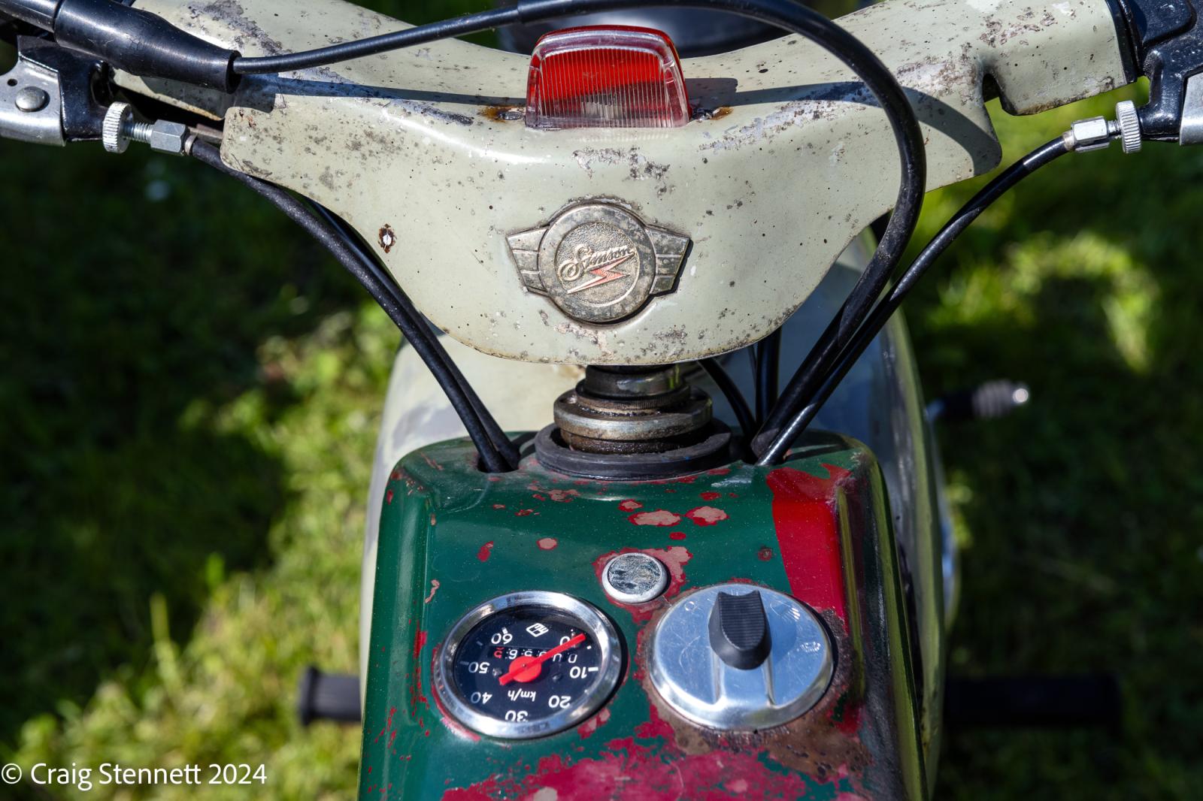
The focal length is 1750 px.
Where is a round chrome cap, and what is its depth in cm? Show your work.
Position in the image: (731, 684)
Edge pixels: (649, 660), (831, 665)
Apparent span = √((831 − 649)² + (665 − 660)²) = 182 px
Actual span ≈ 5.9 cm
Depth = focal length × actual span ÷ apparent span = 1750 × 5.9 ÷ 182 = 56.7 cm
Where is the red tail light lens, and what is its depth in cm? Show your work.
Position in the image: (605, 80)
Edge pixels: (528, 78), (683, 81)
Apparent span = √((683 − 528)² + (81 − 78)²) = 155 px
Actual span ≈ 5.1 cm
Depth = focal length × actual span ÷ apparent span = 1750 × 5.1 ÷ 155 = 57.6 cm
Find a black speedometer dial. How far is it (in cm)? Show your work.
Position in the image: (529, 664)
Edge pixels: (436, 686), (619, 645)
Apparent span = √((619 − 436)² + (686 − 645)²) = 188 px
Actual span ≈ 6.2 cm
Depth = focal length × actual span ÷ apparent span = 1750 × 6.2 ÷ 188 = 57.7 cm
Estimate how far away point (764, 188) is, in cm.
58.7
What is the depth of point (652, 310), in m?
0.598
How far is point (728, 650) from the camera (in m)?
0.565
